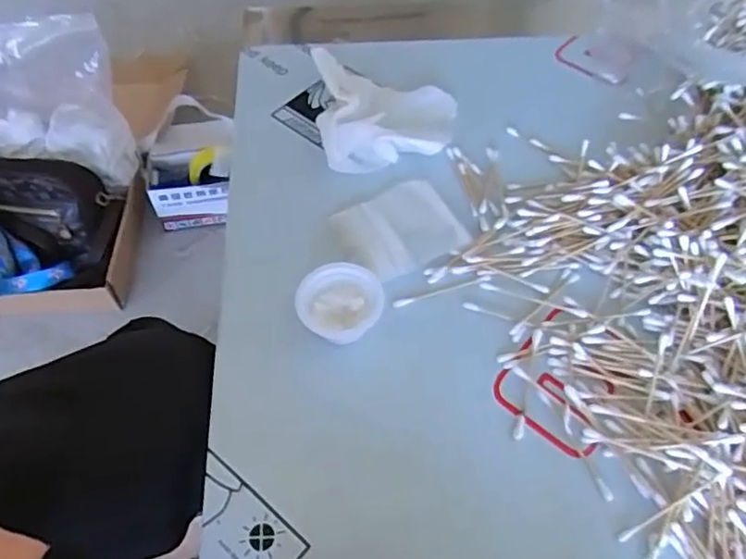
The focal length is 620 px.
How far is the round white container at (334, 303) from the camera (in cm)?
40.4
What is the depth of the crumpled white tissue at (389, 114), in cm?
51.1
